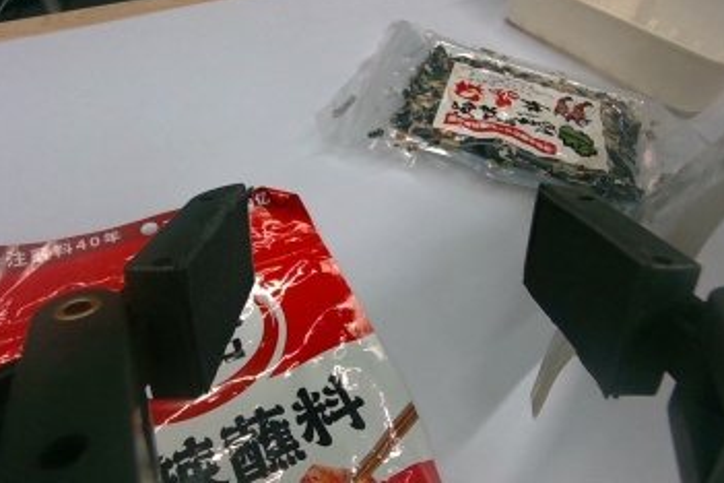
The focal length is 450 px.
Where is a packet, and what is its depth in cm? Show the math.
Pixel: (440, 98)
Opposite edges: (352, 78), (686, 154)
Span in the image = sqrt((686 - 352)^2 + (154 - 78)^2) = 343 px
True span ≈ 25.4 cm
Distance from the camera = focal length * true span / span in the image = 450 * 25.4 / 343 = 33.3 cm
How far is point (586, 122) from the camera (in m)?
0.33
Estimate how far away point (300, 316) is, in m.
0.21
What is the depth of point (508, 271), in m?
0.25
